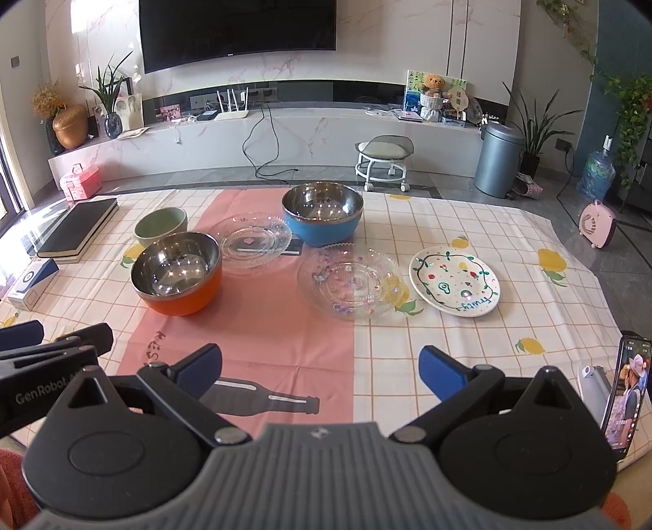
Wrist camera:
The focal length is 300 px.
Question: Is the spot at column 494, row 214 nearer the camera than the spot at column 432, row 193 is?
Answer: Yes.

Question: Is the spot at column 284, row 334 nearer the camera than the spot at column 556, row 220 is?
Answer: Yes.

Question: Is the spot at column 415, row 174 nearer the camera than the spot at column 480, row 321 is?
Answer: No.

Question: camera to the spot at column 81, row 159 distance pls
(Unit: m)
Answer: 1.57m.

